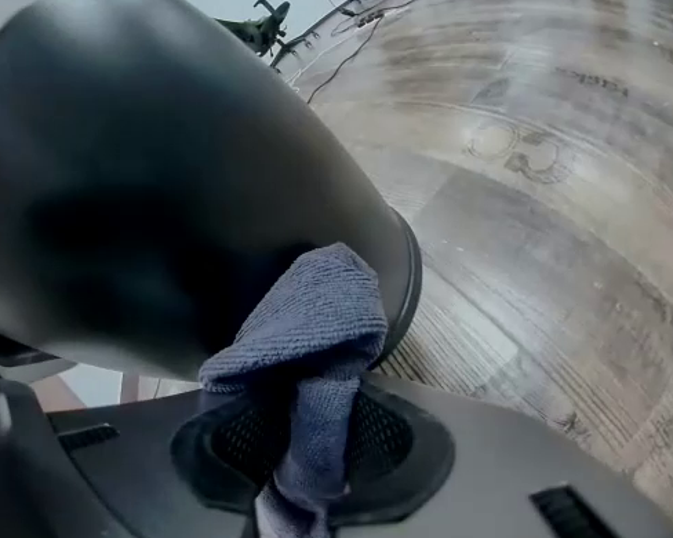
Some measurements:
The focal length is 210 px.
closest to cam between the blue-grey cloth at (308, 326) and the spot at pixel (393, 104)?
=> blue-grey cloth at (308, 326)
Out of the spot at pixel (396, 88) and the spot at pixel (355, 404), which is closer in?
=> spot at pixel (355, 404)
Let me check the distance from the blue-grey cloth at (308, 326) to the spot at pixel (484, 373). Give it in millimeters. A rough figure will do. Leave out the unit.
=> 136
I'd like the distance from the camera to the spot at pixel (414, 255). Give it in millimeters. A rough figure will do. Leave out the unit.
=> 179
